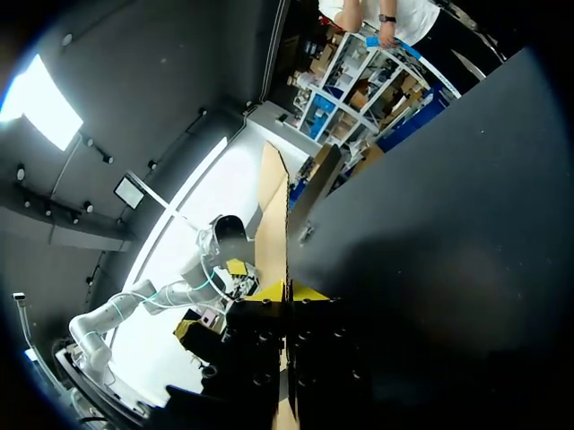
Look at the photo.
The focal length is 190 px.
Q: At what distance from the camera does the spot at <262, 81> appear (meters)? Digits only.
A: 3.148
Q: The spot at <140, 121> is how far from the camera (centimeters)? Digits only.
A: 193.4
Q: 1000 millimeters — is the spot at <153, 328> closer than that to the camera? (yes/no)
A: No
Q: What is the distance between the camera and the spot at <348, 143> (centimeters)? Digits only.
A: 338.2
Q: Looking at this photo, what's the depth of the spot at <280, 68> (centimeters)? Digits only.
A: 315.6
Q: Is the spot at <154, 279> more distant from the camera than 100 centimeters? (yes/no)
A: Yes
